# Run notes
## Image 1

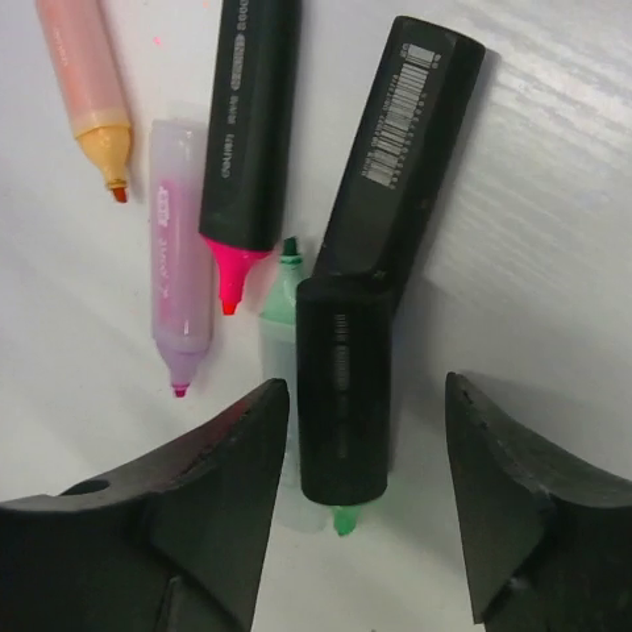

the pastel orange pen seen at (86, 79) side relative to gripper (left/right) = left
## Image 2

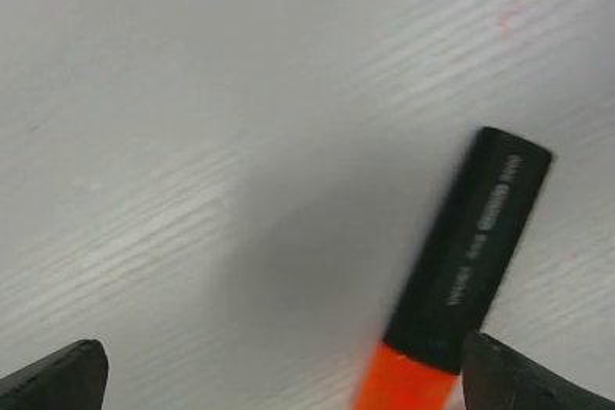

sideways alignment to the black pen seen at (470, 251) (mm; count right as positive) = 55
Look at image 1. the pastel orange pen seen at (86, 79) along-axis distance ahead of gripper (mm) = 95
